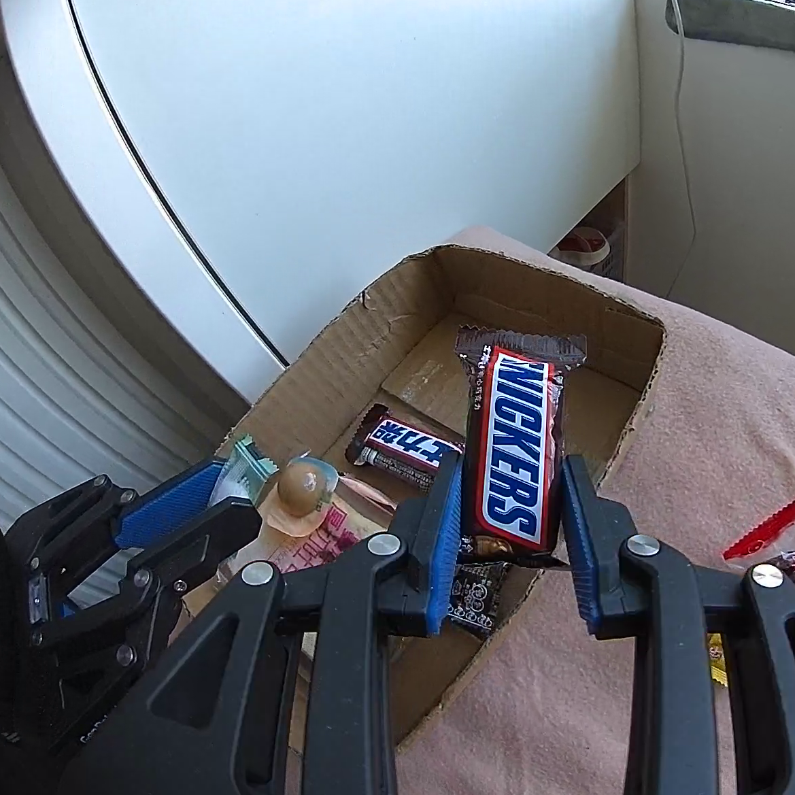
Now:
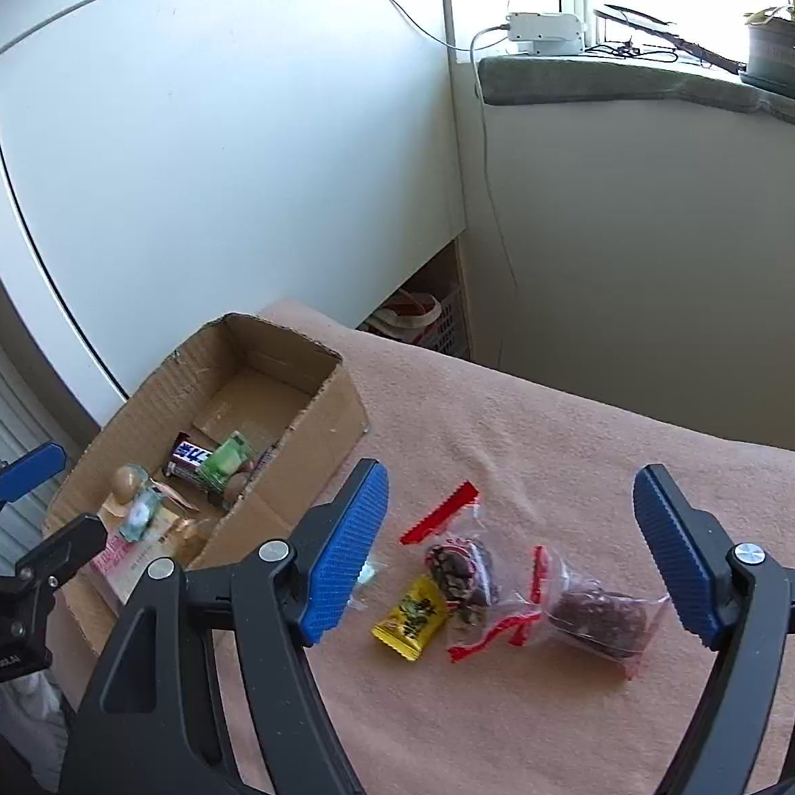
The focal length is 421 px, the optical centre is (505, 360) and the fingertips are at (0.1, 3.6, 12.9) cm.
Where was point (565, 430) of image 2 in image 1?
out of view
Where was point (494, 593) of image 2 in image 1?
out of view
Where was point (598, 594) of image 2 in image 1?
out of view
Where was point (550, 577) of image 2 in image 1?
out of view
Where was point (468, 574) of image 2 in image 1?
out of view
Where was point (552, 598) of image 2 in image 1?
out of view
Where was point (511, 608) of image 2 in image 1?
out of view
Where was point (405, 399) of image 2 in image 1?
[690, 372]
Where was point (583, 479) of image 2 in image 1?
out of view
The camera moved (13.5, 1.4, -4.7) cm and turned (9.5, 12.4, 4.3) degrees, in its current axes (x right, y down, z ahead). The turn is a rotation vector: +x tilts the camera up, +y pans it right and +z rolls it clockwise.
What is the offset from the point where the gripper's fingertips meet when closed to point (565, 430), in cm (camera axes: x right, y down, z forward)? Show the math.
Match in image 1: out of view, so can't triangulate
Depth ≈ 27.7 cm
Right of the camera = (x - centre x) × depth / focal length = (565 - 505) × 27.7 / 421 = 3.9 cm
Down from the camera = (y - centre y) × depth / focal length = (430 - 360) × 27.7 / 421 = 4.6 cm
Offset = (right, down, depth) - fingertips = (3.9, 4.6, 27.7) - (0.1, 3.6, 12.9) = (3.8, 1.0, 14.8) cm
Is that point where the fingertips would close? no
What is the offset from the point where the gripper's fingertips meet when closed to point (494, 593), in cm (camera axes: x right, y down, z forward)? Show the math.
Match in image 1: out of view, so can't triangulate
Depth ≈ 17.7 cm
Right of the camera ≈ -0.6 cm
Down from the camera ≈ 11.0 cm
Offset = (right, down, depth) - fingertips = (-0.6, 11.0, 17.7) - (0.1, 3.6, 12.9) = (-0.7, 7.4, 4.8) cm
Is that point where the fingertips would close? no
